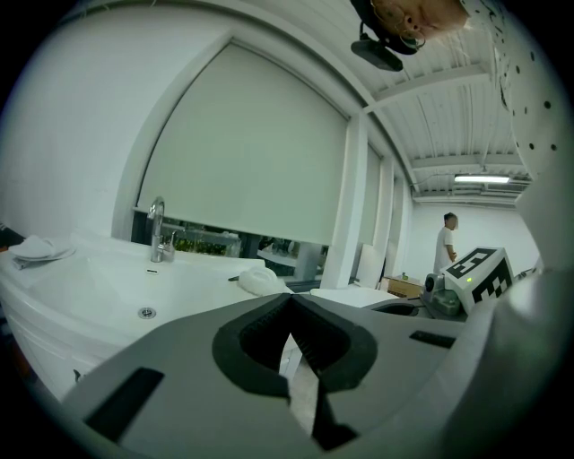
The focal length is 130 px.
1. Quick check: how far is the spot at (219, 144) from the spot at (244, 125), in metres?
0.231 m
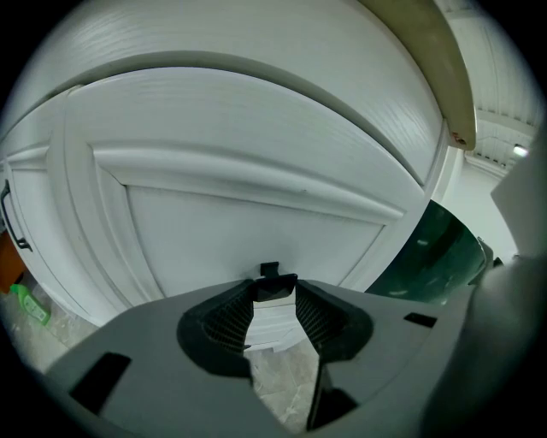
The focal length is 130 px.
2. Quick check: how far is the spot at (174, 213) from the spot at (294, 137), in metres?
0.082 m
